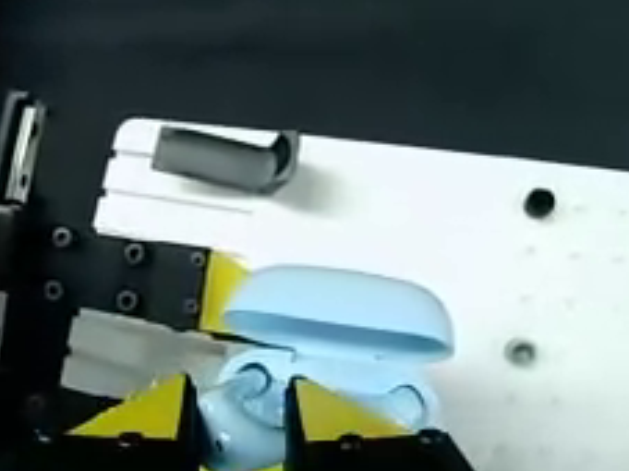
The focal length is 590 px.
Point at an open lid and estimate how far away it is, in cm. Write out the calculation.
Location: (339, 311)
Opposite edges: (232, 301), (450, 321)
Apparent size = sqrt((450 - 232)^2 + (321 - 301)^2) = 219 px
True size ≈ 4.3 cm
Depth = focal length * true size / apparent size = 590 * 4.3 / 219 = 11.6 cm
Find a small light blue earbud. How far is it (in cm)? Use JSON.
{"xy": [245, 436], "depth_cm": 10.0}
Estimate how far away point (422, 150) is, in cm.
24.1
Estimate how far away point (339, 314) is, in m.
0.109
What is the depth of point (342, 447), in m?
0.086
